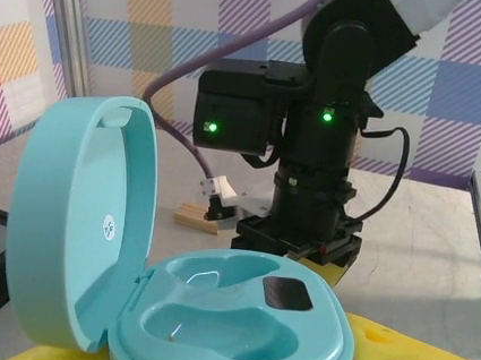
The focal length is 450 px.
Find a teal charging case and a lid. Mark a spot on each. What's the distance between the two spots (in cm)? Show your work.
Teal charging case: pixel (229, 342), depth ≈ 7.1 cm
Lid: pixel (70, 159), depth ≈ 6.2 cm
Offset across the image ≈ 3.7 cm
Depth offset = 7.1 - 6.2 = 0.9 cm
Distance = √(offset across the image² + depth offset²) = √(3.7² + 0.9²) = 3.8 cm
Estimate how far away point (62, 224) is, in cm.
6.0
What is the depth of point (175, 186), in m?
0.620
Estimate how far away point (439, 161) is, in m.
0.707
